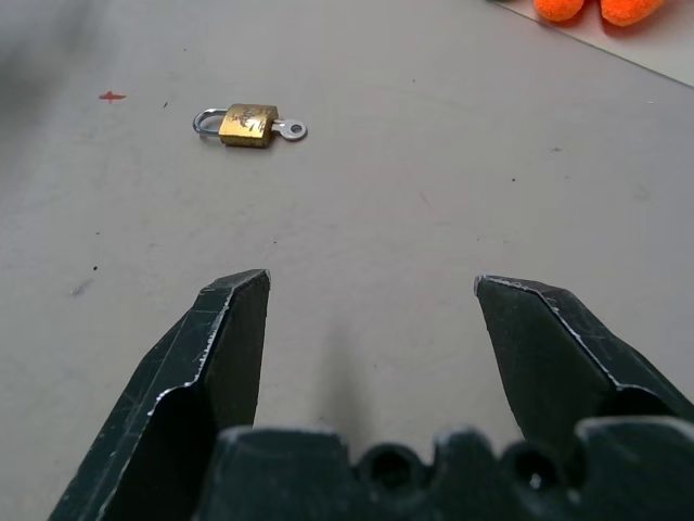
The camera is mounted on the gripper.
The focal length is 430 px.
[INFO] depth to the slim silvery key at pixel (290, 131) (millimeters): 216
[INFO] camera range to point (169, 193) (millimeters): 200
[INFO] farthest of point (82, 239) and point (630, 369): point (82, 239)
